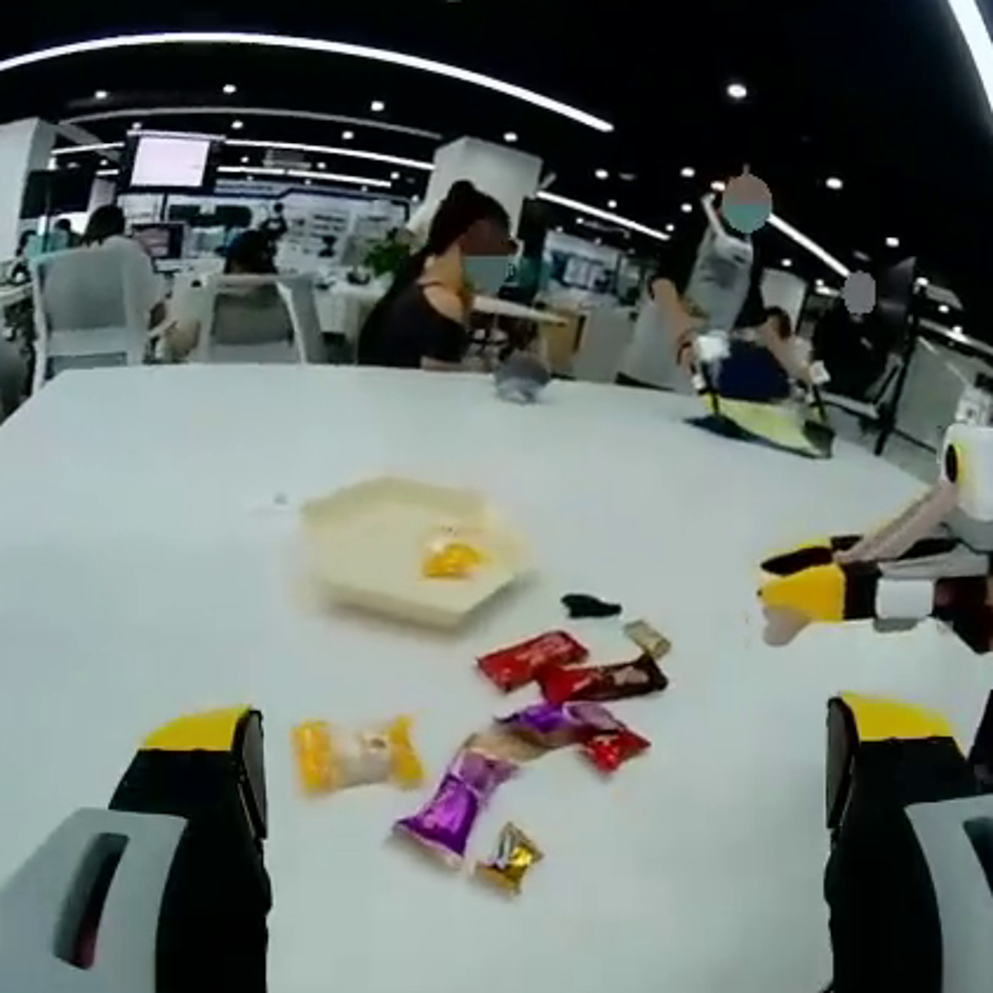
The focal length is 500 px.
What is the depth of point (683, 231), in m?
1.36
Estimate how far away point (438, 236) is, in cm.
115.7
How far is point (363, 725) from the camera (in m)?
0.26
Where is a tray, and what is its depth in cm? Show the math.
Pixel: (368, 532)
Edges: (303, 531), (526, 572)
Size in the image = sqrt((526 - 303)^2 + (572 - 531)^2) = 227 px
True size ≈ 20.3 cm
Depth = focal length * true size / size in the image = 500 * 20.3 / 227 = 44.7 cm
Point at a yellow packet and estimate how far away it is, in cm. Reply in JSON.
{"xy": [337, 756], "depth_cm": 22.8}
